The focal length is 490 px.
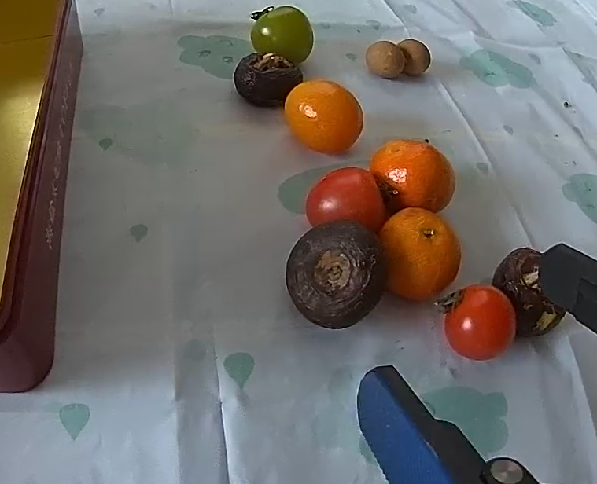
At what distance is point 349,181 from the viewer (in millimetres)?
197

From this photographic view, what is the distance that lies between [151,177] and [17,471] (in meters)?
0.140

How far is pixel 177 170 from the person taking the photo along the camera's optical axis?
21.8 cm

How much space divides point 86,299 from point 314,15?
0.822ft

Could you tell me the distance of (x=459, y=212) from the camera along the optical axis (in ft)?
0.775

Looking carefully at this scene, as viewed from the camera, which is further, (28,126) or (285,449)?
(28,126)

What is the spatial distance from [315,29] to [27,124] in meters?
0.196

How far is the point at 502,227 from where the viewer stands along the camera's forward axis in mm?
237

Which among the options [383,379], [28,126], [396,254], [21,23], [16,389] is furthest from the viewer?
[21,23]

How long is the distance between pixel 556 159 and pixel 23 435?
321mm

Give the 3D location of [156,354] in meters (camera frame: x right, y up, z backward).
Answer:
(-0.051, -0.042, -0.168)

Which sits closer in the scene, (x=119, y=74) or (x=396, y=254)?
(x=396, y=254)

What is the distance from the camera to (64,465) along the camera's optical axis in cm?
13.9

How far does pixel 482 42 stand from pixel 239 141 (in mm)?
234

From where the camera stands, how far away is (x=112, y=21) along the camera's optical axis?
0.280m

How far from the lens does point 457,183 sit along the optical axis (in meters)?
0.247

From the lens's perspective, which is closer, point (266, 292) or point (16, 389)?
point (16, 389)

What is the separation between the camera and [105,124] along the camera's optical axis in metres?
0.227

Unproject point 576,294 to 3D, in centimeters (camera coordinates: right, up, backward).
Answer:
(8.4, -1.5, -12.6)

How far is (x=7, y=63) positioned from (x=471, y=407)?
309 millimetres

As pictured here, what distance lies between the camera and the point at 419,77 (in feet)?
0.971

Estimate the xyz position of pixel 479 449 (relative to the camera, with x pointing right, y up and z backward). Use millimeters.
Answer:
(76, -80, -172)

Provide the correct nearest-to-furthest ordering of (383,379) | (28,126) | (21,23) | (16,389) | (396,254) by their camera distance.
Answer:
1. (383,379)
2. (16,389)
3. (396,254)
4. (28,126)
5. (21,23)
